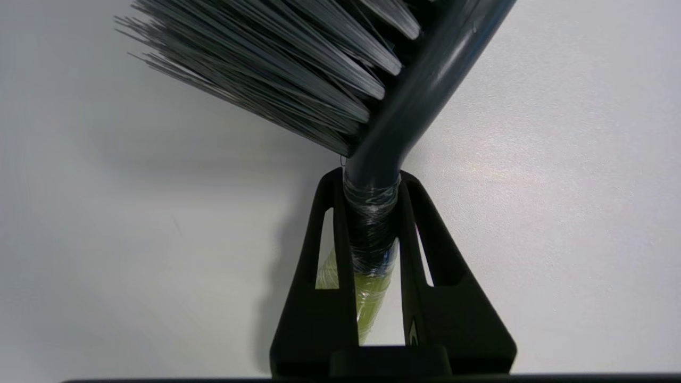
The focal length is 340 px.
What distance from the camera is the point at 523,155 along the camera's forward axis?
0.442 feet

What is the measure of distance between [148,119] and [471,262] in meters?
0.147

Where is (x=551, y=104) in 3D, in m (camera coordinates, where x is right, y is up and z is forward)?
(0.076, 0.034, 0.126)

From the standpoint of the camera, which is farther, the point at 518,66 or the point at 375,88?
the point at 518,66

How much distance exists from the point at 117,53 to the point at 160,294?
108 millimetres

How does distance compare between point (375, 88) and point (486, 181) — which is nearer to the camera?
point (375, 88)

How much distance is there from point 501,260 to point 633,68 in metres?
0.089

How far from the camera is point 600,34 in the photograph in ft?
0.382

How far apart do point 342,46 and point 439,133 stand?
0.065 meters

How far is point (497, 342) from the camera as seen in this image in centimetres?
6.4

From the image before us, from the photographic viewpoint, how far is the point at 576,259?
6.18 inches

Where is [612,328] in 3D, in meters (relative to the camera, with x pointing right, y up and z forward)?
(0.138, -0.069, 0.176)

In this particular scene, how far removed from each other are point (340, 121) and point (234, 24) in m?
0.033

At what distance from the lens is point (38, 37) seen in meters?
0.116

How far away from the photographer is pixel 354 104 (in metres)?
0.086

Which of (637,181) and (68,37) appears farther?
(637,181)

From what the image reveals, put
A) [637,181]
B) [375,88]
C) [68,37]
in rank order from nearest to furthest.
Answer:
[375,88], [68,37], [637,181]

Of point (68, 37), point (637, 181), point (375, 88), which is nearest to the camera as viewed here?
point (375, 88)

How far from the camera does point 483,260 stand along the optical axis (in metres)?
0.156

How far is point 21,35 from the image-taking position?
116 millimetres

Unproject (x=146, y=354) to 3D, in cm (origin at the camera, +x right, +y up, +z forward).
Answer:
(-10.7, -8.5, 18.3)

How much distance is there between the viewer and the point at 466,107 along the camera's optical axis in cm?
12.6
